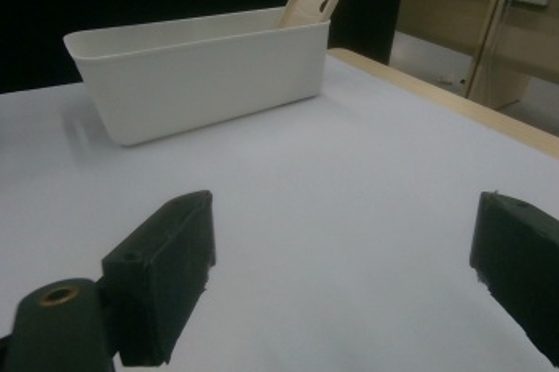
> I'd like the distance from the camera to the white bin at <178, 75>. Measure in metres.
0.342 m
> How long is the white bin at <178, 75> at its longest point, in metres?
0.255 m
